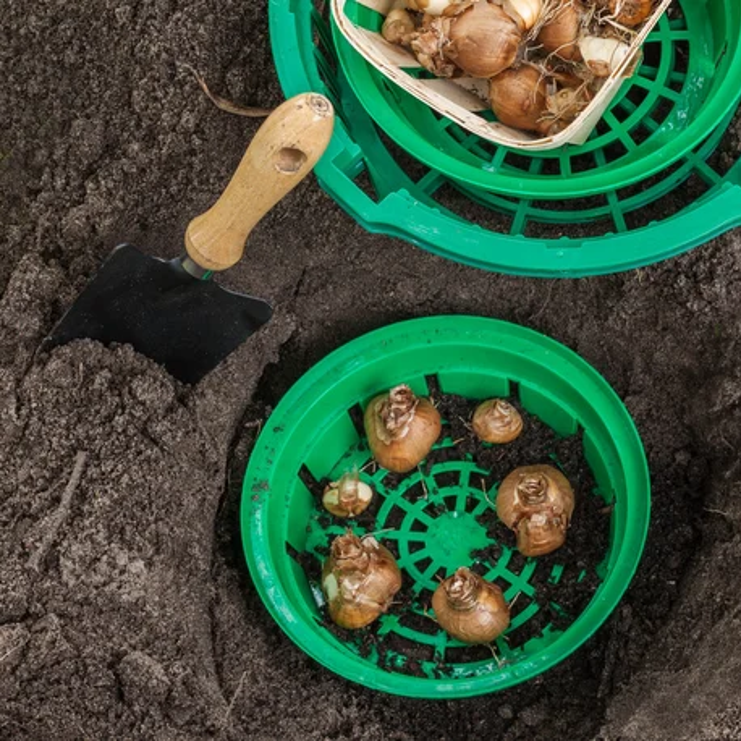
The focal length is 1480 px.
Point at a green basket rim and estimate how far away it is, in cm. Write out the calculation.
Position in the image: (369, 358)
Edge pixels: (243, 539), (641, 452)
Span in pixels = sqrt((641 - 243)**2 + (539 - 452)**2) = 407 px
Real span ~ 23.4 cm
Distance = focal length * real span / span in pixels = 1480 * 23.4 / 407 = 85.1 cm
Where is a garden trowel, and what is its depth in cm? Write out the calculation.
Position in the image: (211, 246)
Edge pixels: (130, 343), (330, 107)
Span in pixels = sqrt((330 - 130)**2 + (343 - 107)**2) = 309 px
Real span ~ 16.6 cm
Distance = focal length * real span / span in pixels = 1480 * 16.6 / 309 = 79.5 cm
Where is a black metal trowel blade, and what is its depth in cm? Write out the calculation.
Position in the image: (162, 314)
Edge pixels: (75, 301), (259, 327)
Span in pixels = sqrt((259 - 75)**2 + (327 - 301)**2) = 186 px
Real span ~ 10.1 cm
Distance = focal length * real span / span in pixels = 1480 * 10.1 / 186 = 80.4 cm
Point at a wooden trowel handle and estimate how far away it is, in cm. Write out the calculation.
Position in the image: (262, 178)
Edge pixels: (198, 262), (324, 97)
Span in pixels = sqrt((324 - 198)**2 + (262 - 97)**2) = 208 px
Real span ~ 10.0 cm
Distance = focal length * real span / span in pixels = 1480 * 10.0 / 208 = 71.2 cm
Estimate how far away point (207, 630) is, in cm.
82.0
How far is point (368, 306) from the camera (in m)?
0.88
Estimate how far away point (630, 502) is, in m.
0.84
